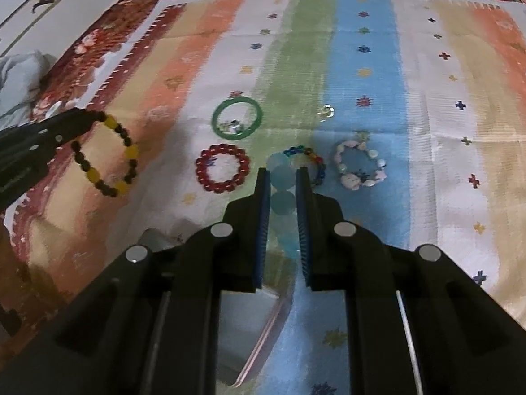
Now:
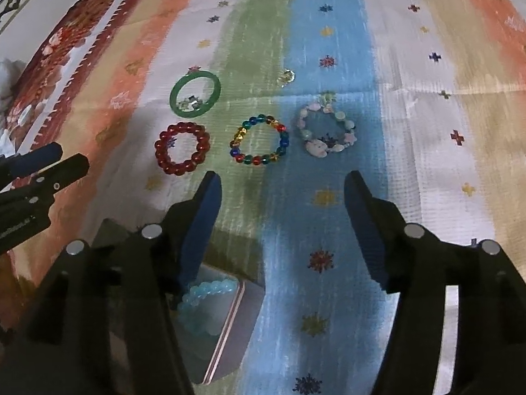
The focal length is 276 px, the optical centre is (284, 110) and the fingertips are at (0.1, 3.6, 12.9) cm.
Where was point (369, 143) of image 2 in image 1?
[396, 181]
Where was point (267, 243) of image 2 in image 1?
[299, 263]
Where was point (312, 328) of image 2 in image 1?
[333, 341]
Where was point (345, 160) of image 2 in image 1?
[375, 194]
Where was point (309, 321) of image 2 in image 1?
[331, 334]
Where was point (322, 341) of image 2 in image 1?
[341, 353]
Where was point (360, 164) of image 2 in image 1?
[388, 199]
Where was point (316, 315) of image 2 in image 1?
[338, 329]
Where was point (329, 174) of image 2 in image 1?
[360, 206]
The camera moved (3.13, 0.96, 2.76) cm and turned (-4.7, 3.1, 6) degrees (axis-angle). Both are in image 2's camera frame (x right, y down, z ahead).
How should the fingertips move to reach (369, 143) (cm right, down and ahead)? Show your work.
Match in image 1: (396, 181)
Lens distortion: too large to triangulate
Depth by eye ≈ 27.1 cm
Right of the camera ≈ 8.6 cm
Down from the camera ≈ 3.4 cm
From the fingertips = (right, down, depth) - fingertips = (8.6, 3.4, 27.1) - (0.1, 3.6, 12.9) = (8.5, -0.2, 14.2) cm
Between the fingers? no
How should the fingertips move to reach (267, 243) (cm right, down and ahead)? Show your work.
Match in image 1: (299, 263)
Lens distortion: too large to triangulate
Depth by eye ≈ 23.1 cm
Right of the camera ≈ -1.6 cm
Down from the camera ≈ 12.1 cm
From the fingertips = (right, down, depth) - fingertips = (-1.6, 12.1, 23.1) - (0.1, 3.6, 12.9) = (-1.7, 8.5, 10.2) cm
Between the fingers? no
